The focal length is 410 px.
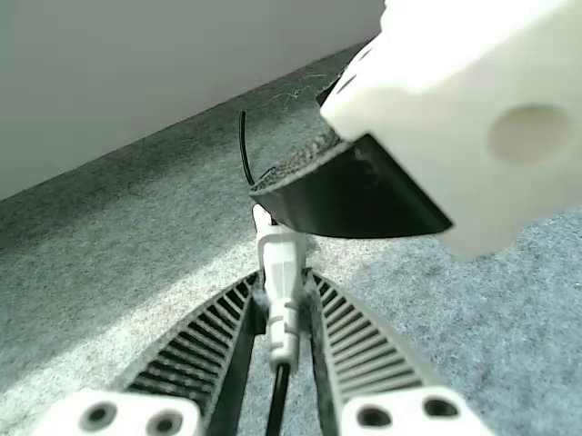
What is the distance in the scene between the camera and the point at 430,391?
0.079 meters

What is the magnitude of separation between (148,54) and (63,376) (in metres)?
0.338

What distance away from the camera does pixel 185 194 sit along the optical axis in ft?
1.255

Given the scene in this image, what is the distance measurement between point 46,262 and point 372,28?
0.555m

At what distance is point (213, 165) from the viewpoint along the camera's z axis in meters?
0.420

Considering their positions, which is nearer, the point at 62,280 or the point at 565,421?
the point at 565,421

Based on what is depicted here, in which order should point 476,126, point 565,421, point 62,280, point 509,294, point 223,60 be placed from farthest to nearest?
1. point 223,60
2. point 62,280
3. point 509,294
4. point 565,421
5. point 476,126

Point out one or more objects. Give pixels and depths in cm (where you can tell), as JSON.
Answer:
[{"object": "black cord", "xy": [275, 403]}, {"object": "white two-prong plug", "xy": [280, 259], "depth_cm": 13.5}]

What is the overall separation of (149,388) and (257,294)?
0.048m

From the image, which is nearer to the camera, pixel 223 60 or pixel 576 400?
pixel 576 400

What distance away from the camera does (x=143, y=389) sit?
85 millimetres

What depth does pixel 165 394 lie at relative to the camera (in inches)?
3.31

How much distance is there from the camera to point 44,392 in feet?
0.764

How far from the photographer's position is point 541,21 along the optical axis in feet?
0.184

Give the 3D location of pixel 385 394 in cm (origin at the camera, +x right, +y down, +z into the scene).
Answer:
(1.8, 3.3, 7.8)

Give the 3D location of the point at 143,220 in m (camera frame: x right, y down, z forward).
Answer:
(-0.129, 0.001, 0.358)

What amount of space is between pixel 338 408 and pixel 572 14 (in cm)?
7.4

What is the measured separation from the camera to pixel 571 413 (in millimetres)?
187
